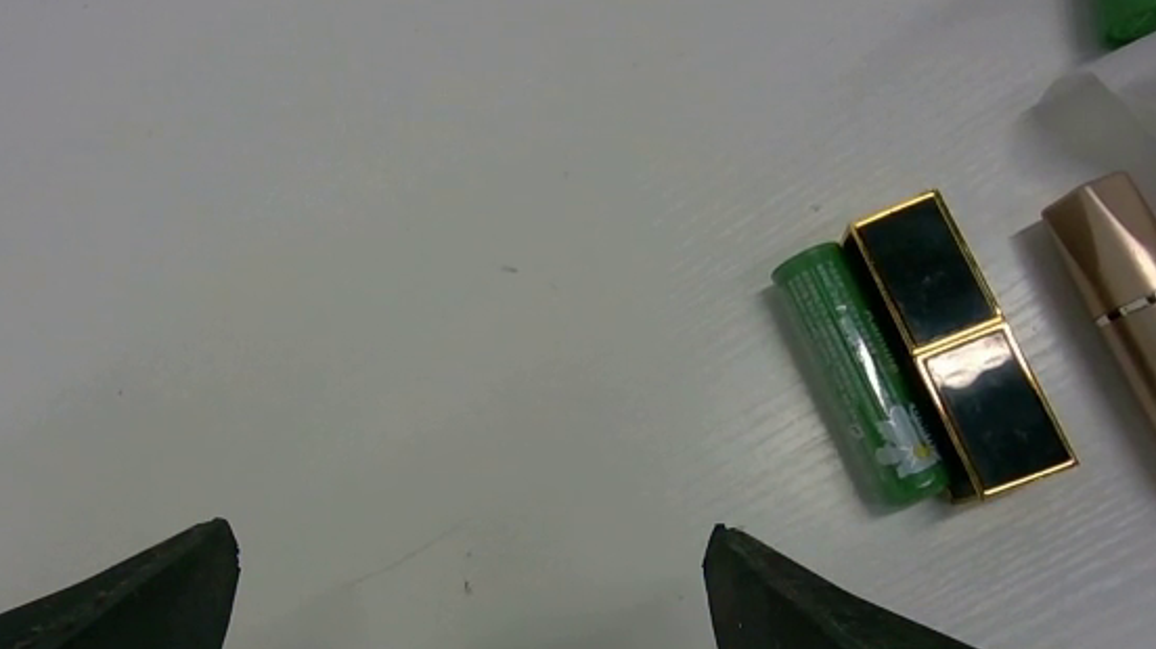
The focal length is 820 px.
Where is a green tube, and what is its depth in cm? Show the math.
Location: (897, 455)
Edge pixels: (804, 251), (917, 501)
Apparent size = √((917 − 804)² + (501 − 251)²) = 274 px
Actual size ≈ 6.8 cm
Depth = focal length × actual size / apparent size = 820 × 6.8 / 274 = 20.4 cm
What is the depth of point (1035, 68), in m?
0.218
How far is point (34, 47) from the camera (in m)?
0.299
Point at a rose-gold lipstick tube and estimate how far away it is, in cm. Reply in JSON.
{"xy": [1110, 235], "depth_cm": 19.2}
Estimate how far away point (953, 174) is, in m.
0.219
